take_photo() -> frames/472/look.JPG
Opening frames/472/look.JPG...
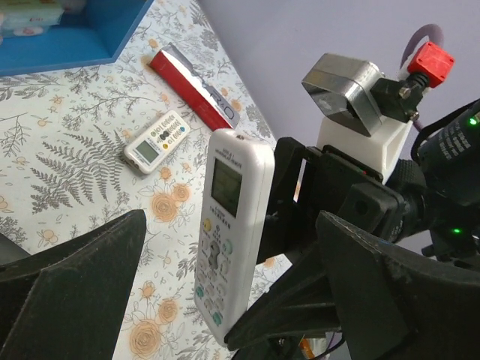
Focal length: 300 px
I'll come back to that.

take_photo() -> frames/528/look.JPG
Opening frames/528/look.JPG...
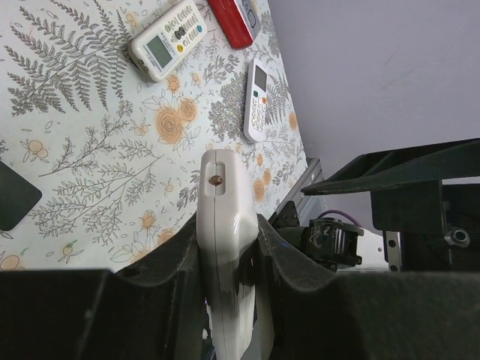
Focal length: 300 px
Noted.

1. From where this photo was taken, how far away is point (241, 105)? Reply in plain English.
That's 49.0 cm.
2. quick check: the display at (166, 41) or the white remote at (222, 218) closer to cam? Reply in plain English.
The white remote is closer.
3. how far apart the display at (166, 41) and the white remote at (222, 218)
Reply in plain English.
About 30.1 cm apart.
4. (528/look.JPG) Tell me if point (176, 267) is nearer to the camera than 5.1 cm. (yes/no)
no
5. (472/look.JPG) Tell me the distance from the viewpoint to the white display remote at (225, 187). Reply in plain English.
That's 15.5 cm.
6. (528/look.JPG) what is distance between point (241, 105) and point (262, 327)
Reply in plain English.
About 43.6 cm.
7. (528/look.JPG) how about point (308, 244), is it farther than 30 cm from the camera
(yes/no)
yes
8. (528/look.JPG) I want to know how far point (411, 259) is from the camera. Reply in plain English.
Roughly 22.3 cm.
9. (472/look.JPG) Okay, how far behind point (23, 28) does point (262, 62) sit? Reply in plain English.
Around 36.6 cm, I think.
